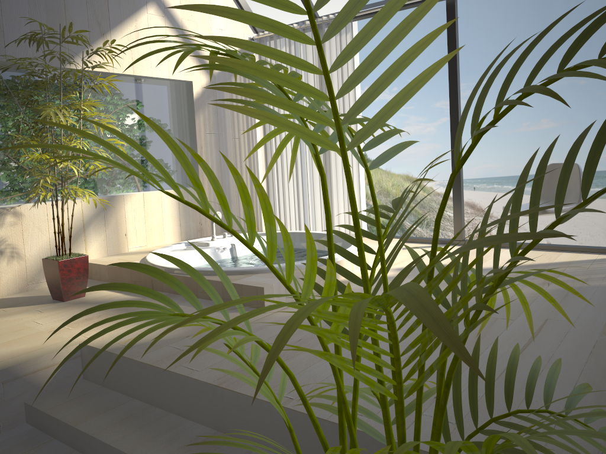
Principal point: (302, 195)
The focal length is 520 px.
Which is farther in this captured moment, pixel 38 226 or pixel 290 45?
pixel 290 45

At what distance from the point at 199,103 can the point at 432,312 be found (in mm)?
4829

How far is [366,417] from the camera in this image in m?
1.62

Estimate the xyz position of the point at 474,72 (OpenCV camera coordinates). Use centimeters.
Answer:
(450, -324, 1375)

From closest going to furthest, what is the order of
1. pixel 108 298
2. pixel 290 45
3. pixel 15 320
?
pixel 15 320
pixel 108 298
pixel 290 45

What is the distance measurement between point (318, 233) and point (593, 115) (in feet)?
36.0

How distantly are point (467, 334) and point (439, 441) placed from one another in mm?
136

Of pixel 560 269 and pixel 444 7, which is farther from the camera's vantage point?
pixel 444 7

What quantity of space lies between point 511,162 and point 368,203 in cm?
386

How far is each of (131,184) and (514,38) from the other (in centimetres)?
1199

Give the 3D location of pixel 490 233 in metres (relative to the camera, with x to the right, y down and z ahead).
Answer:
(5.02, 1.01, 13.99)

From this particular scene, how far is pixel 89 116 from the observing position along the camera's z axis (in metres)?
3.31

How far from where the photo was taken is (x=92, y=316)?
2.89 meters

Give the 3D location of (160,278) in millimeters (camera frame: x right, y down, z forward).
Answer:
(-168, 98, 617)

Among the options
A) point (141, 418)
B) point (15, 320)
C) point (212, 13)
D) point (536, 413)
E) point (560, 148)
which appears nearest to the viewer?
point (212, 13)

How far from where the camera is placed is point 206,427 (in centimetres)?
195

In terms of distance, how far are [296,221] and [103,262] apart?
2.02 metres

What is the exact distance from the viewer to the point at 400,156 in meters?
14.2

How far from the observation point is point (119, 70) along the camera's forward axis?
4.18 meters

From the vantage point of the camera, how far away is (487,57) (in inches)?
537

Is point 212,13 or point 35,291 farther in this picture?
point 35,291

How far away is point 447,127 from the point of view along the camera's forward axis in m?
14.0

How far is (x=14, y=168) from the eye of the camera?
3583 mm
